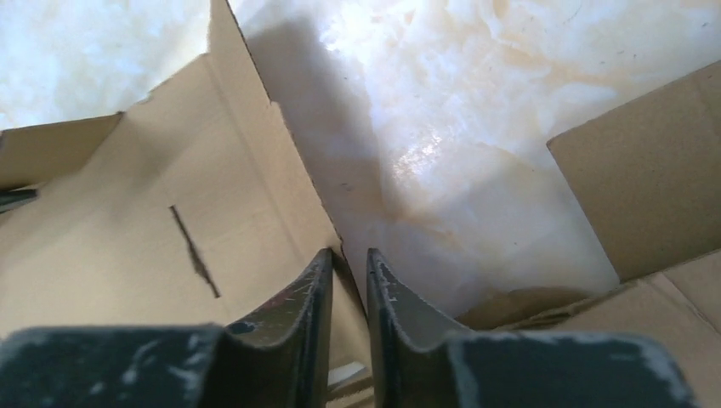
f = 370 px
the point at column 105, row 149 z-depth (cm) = 23.1
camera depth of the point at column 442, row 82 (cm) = 15.1
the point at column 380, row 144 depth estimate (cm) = 16.5
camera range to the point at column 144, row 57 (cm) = 20.9
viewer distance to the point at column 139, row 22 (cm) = 20.6
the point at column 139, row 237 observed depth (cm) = 23.3
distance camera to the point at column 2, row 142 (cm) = 16.1
